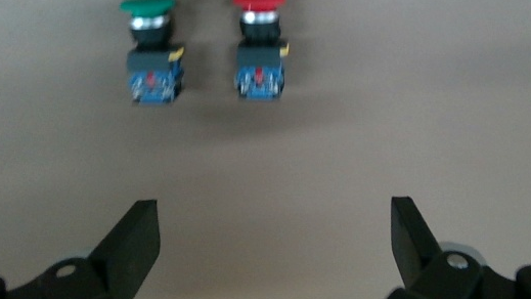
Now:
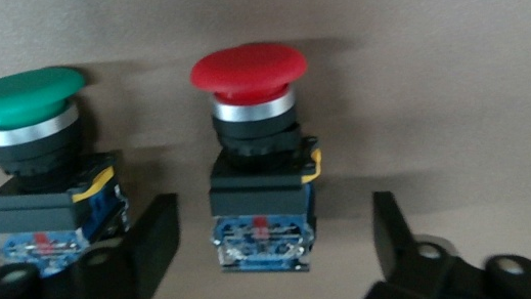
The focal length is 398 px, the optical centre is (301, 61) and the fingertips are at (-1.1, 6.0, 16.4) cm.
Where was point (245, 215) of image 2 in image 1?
[252, 66]
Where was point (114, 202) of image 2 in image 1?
[179, 69]
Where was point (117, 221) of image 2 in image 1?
[179, 81]
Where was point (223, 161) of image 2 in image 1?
[244, 41]
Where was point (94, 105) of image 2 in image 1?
[175, 18]
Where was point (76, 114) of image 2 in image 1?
[169, 18]
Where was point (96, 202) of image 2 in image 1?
[175, 63]
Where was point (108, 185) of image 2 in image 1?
[180, 58]
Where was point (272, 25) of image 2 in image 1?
out of view
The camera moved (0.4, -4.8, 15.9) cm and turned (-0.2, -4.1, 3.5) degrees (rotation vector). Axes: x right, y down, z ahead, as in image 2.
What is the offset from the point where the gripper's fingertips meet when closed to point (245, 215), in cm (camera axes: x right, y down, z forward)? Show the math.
Match in image 1: (252, 66)
Lens distortion: small
Without the rotation = (252, 66) rotated by (0.2, 4.1, -3.5) degrees = (281, 67)
Shift in y = 67 - 215 = -148 px
Pixels from centre = 67 - 61 = 6 px
Depth = (focal length * move down - pixels from centre * move ahead) / shift = (398 * (-4.8) - 6 * 15.9) / (-148) = (-1910.4 - 95.4) / (-148) = -2005.8 / (-148) = 13.6 cm
Right of the camera = (x - centre x) * depth / focal length = (245 - 301) * 13.6 / 398 = -1.9 cm
Down from the camera = (y - centre y) * depth / focal length = (215 - 61) * 13.6 / 398 = 5.3 cm
Offset = (right, down, depth) - fingertips = (-1.9, 5.3, 13.6) - (-1.1, 6.0, 16.4) = (-0.8, -0.7, -2.8) cm
Between the fingers? maybe
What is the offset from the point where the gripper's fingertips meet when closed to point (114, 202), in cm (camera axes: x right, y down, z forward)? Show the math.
Match in image 1: (179, 69)
Lens distortion: small
Without the rotation = (179, 69) rotated by (0.2, 4.1, -3.5) degrees = (210, 74)
Shift in y = 74 - 202 = -128 px
Pixels from centre = 74 - 61 = 13 px
Depth = (focal length * move down - pixels from centre * move ahead) / shift = (398 * (-4.8) - 13 * 15.9) / (-128) = (-1910.4 - 206.7) / (-128) = -2117.1 / (-128) = 16.5 cm
Right of the camera ≈ -7.9 cm
Down from the camera ≈ 6.0 cm
Offset = (right, down, depth) - fingertips = (-7.9, 6.0, 16.5) - (-1.1, 6.0, 16.4) = (-6.8, 0.0, 0.1) cm
Between the fingers? no
